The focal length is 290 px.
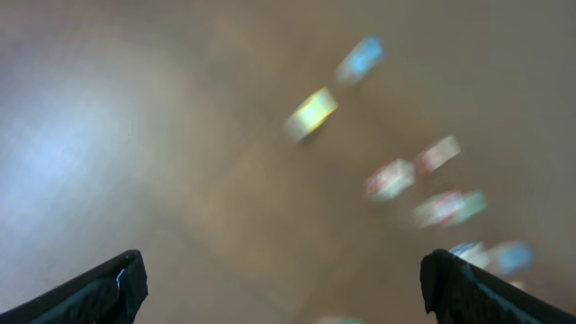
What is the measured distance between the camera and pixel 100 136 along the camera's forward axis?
0.26m

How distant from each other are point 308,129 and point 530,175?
0.39 meters

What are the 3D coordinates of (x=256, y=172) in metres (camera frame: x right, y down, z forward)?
(-0.035, 0.010, 0.328)

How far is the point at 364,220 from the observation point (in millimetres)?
379

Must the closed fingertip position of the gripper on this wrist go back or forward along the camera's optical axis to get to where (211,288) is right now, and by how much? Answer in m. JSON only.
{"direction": "forward", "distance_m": 0.171}

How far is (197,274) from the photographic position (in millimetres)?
264

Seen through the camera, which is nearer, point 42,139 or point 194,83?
point 42,139

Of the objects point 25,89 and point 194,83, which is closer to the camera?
point 25,89

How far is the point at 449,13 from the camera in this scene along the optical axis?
38.5cm

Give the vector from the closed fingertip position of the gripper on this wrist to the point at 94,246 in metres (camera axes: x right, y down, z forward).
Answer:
(-0.157, 0.034, 0.140)

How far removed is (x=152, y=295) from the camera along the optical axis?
0.796 ft

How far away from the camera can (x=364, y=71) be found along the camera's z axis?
474 mm

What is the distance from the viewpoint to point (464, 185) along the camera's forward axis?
51.3 centimetres

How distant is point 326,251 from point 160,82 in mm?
261

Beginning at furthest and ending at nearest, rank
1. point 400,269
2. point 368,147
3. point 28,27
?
1. point 368,147
2. point 400,269
3. point 28,27

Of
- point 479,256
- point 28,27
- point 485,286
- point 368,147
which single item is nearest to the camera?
point 485,286

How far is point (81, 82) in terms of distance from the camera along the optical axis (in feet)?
0.89

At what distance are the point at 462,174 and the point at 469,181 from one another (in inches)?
0.80

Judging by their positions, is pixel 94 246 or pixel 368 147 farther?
pixel 368 147

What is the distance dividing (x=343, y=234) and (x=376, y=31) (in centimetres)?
31.6

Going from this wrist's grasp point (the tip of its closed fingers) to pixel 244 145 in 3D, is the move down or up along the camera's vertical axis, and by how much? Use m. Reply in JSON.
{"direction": "up", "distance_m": 0.054}

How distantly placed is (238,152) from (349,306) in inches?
8.38

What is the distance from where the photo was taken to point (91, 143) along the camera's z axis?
258mm

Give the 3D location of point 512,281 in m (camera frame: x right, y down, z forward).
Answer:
(0.379, 0.200, 0.489)

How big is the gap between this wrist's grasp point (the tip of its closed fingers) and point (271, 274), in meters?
0.22

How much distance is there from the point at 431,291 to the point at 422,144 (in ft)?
1.46

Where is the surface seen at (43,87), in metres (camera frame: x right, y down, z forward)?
(-0.216, -0.067, 0.255)
